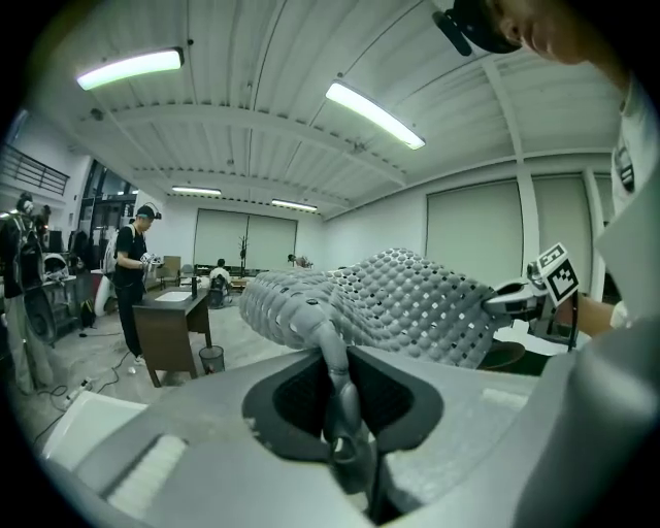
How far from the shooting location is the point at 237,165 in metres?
2.404

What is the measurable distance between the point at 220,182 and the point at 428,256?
436.8cm

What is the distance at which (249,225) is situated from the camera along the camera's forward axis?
4.194m

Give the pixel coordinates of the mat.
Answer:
(413,300)

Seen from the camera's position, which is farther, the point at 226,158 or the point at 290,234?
the point at 290,234

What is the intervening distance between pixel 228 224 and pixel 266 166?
7.767 ft

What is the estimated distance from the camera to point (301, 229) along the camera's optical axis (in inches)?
188.14

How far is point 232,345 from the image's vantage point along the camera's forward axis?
166.7cm

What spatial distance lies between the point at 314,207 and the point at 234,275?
10.079 ft

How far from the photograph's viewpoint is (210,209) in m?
3.679

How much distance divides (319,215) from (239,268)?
2990 mm

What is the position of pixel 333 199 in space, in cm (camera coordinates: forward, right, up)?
(380.6, 3.7, 172.7)

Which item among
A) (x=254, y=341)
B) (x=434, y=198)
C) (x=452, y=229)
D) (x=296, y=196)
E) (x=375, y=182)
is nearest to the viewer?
(x=254, y=341)

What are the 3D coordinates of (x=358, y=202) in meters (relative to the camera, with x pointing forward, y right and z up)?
(3.709, 0.660, 1.609)

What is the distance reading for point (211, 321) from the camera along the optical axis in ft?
7.269

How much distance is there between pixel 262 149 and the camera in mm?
2002

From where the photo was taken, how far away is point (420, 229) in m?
2.493

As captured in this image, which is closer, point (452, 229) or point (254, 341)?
point (254, 341)
